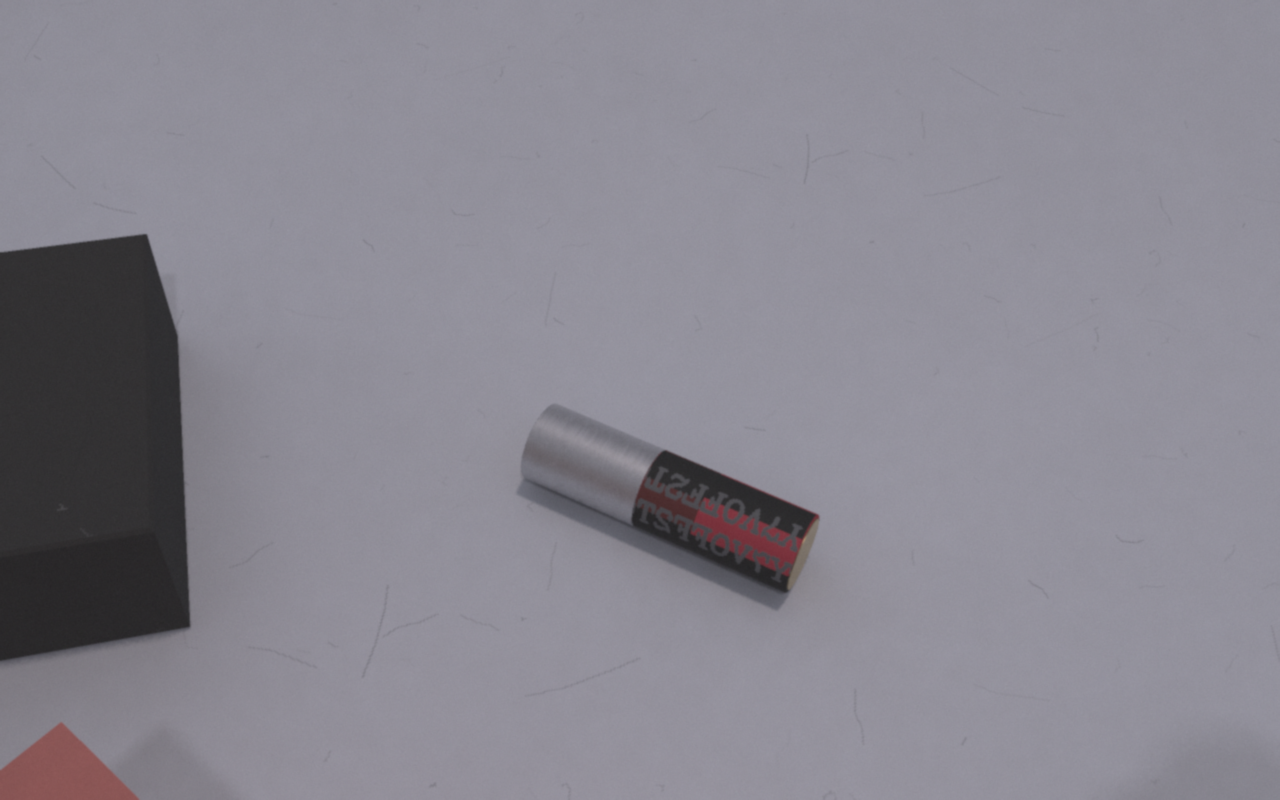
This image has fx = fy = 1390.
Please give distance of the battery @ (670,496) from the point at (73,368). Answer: Estimated: 12.7 cm.
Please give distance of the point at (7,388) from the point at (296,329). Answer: Estimated: 7.8 cm.
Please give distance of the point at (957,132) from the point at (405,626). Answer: Estimated: 22.5 cm.
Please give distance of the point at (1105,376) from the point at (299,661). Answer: Estimated: 20.6 cm.
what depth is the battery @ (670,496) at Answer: Maybe 29.8 cm.
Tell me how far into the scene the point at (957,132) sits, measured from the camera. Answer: Its depth is about 41.2 cm.
